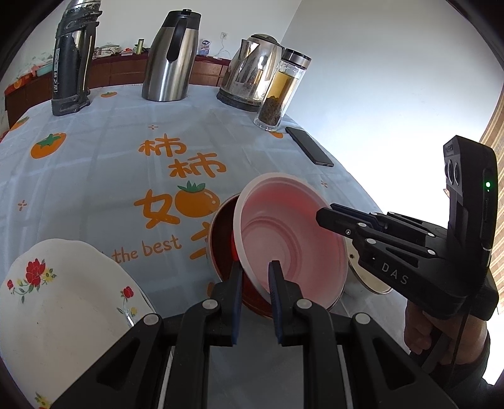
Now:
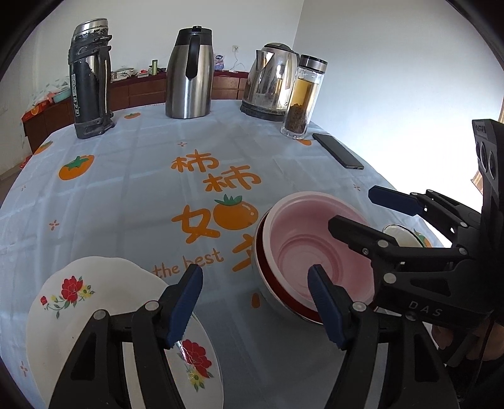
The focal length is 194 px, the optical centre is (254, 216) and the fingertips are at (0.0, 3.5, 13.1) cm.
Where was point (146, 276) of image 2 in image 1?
[104, 260]
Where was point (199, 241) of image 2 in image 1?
[158, 227]
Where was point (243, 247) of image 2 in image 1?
[202, 235]
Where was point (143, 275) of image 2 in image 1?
[101, 259]
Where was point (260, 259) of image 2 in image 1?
[216, 248]
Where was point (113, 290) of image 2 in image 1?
[74, 275]
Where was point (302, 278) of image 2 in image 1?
[264, 263]
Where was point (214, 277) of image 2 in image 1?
[171, 264]
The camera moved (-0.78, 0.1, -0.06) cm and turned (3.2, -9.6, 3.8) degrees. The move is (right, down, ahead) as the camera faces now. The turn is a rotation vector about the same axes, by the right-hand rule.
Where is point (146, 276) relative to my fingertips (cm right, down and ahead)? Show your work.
In image 1: (104, 260)
Lens distortion: too large to triangulate
Depth by eye ≈ 12.3 cm
Right of the camera ≈ -8.0 cm
Down from the camera ≈ 4.4 cm
From the fingertips = (right, down, depth) - fingertips = (-8.0, 4.4, 12.3) - (0.0, 3.5, 13.1) = (-8.0, 0.9, -0.8) cm
If I closed now, would that point be between the fingertips? no
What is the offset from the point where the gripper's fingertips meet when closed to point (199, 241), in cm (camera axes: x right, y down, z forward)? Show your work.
In image 1: (158, 227)
Lens distortion: small
Without the rotation = (158, 227) rotated by (-3.2, 9.6, -3.8) degrees = (196, 242)
Parallax in x = 196 - 199 = -3 px, too small to triangulate
Depth by eye ≈ 20.4 cm
Right of the camera ≈ -6.0 cm
Down from the camera ≈ 2.7 cm
From the fingertips = (right, down, depth) - fingertips = (-6.0, 2.7, 20.4) - (0.0, 3.5, 13.1) = (-6.0, -0.8, 7.3) cm
If I closed now, would that point be between the fingertips? no
